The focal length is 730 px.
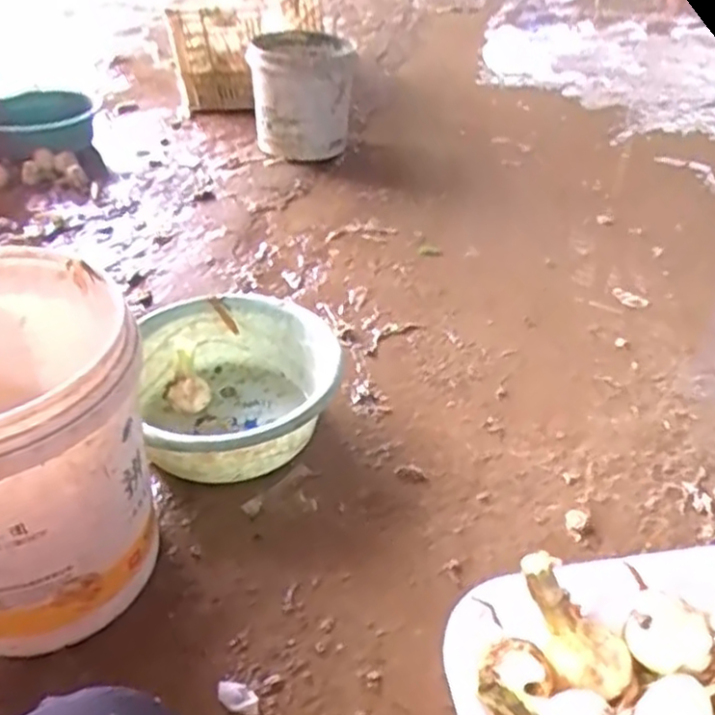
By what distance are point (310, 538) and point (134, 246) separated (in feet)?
2.92

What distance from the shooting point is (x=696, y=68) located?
2.47 meters

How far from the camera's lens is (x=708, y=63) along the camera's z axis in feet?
8.28

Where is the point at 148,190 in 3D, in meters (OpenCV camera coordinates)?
(-0.526, -0.421, 1.833)

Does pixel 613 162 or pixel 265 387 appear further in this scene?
pixel 613 162

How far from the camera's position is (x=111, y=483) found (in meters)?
0.74

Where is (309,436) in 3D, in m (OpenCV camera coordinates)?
(-0.070, 0.115, 1.063)

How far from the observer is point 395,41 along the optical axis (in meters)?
2.70

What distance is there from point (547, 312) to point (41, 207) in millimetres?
1234

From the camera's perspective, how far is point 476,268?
1486 mm

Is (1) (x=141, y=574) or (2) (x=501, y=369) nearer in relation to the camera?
(1) (x=141, y=574)

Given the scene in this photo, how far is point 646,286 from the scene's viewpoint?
4.650 feet

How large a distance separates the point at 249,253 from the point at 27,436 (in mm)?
984

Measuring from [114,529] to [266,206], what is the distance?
106.4cm

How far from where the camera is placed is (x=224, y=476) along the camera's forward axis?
100.6 centimetres

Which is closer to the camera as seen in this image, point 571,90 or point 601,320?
point 601,320

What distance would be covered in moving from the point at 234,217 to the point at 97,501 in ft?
3.37

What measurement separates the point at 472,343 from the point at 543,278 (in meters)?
0.24

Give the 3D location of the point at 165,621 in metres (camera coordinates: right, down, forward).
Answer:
(-0.227, 0.311, 0.858)

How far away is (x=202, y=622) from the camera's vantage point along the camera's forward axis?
855mm

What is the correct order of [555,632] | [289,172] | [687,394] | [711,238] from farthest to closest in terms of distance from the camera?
1. [289,172]
2. [711,238]
3. [687,394]
4. [555,632]

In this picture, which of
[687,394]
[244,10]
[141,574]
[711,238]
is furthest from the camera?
[244,10]

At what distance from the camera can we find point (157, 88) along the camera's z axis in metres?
2.35
